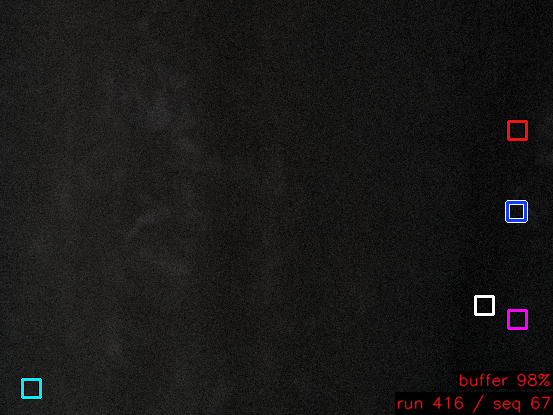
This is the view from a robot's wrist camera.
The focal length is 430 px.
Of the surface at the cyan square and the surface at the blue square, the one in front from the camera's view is the surface at the cyan square.
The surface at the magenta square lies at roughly 10cm from the camera.
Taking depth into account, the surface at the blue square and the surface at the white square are 2cm apart.
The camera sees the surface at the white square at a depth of 10cm.
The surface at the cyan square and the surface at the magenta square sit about 9cm from each other.
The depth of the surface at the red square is 9cm.
